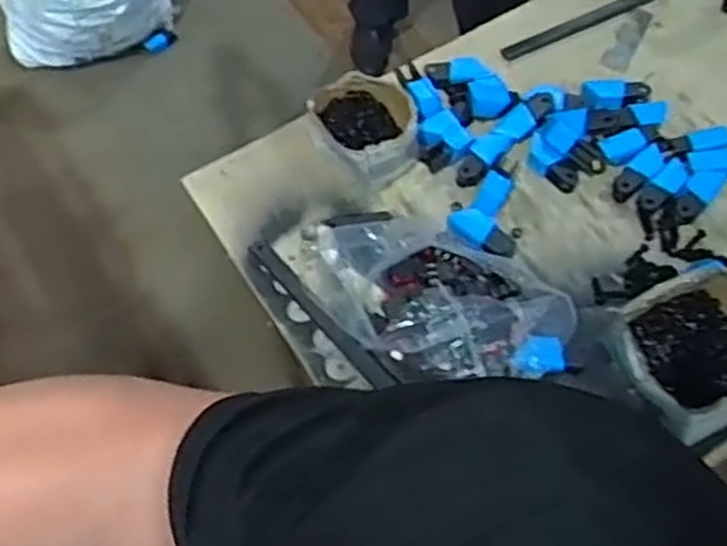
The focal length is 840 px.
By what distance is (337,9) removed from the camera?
8.131 ft

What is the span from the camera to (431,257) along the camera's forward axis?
94.5 cm

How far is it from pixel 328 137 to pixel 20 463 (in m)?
0.655

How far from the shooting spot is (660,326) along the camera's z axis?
0.851 m

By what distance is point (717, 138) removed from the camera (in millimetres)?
949

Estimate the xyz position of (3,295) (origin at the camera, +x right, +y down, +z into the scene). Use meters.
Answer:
(-0.769, 0.049, 1.814)

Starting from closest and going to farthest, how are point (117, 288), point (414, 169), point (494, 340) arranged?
point (494, 340)
point (414, 169)
point (117, 288)

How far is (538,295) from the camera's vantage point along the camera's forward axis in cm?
87.1

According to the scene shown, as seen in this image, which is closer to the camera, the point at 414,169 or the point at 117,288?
the point at 414,169

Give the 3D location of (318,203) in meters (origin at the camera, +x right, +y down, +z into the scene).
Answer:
(-0.056, -0.086, 1.044)

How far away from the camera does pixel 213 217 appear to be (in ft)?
3.340

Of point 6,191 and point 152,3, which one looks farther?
point 152,3

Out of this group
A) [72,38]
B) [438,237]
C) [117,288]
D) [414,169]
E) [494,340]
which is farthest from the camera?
[72,38]

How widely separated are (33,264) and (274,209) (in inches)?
44.85

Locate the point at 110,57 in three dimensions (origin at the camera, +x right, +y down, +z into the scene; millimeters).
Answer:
(-673, -574, 2257)

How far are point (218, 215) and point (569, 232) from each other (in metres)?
0.420

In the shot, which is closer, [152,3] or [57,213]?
[57,213]

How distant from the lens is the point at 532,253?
982mm

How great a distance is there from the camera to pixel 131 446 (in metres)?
0.424

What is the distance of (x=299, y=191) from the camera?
3.367ft

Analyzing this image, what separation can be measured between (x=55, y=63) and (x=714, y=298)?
6.275ft

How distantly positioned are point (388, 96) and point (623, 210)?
321 millimetres

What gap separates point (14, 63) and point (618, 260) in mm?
1907
